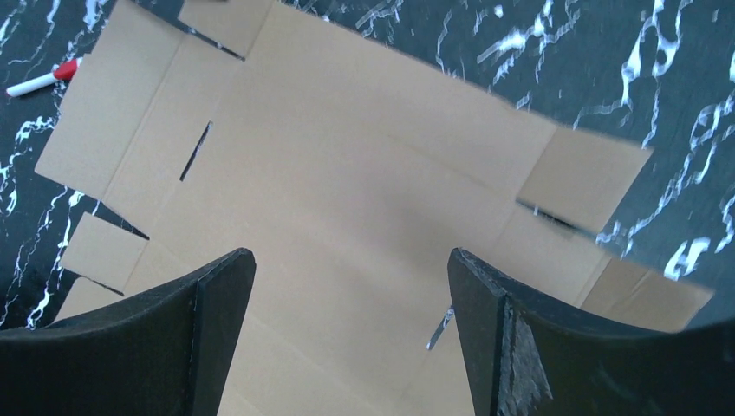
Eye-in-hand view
> Would the red-and-white marker pen located at (x=65, y=71) appear on the right or left if this photo were shown unmirrored?
left
> Cropping away the half of the image with the red-and-white marker pen located at (x=65, y=71), which half would be kept, left or right?
right
